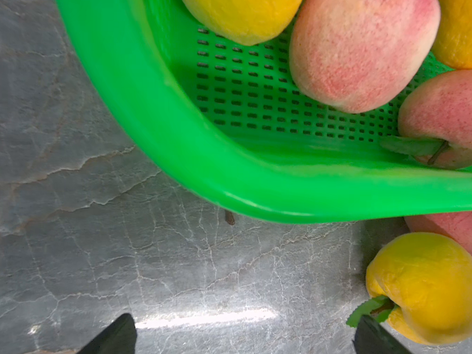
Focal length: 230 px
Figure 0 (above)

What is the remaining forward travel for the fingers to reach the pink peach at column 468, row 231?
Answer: Approx. 3.4 inches.
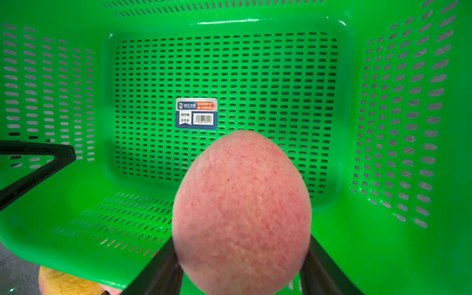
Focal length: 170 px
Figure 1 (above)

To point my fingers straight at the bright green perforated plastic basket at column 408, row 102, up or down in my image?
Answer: Looks like up.
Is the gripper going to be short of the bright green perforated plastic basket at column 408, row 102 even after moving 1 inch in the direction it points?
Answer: Yes.
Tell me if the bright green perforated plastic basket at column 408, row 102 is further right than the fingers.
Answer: Yes.
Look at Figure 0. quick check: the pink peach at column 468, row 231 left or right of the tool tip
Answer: I'm going with right.
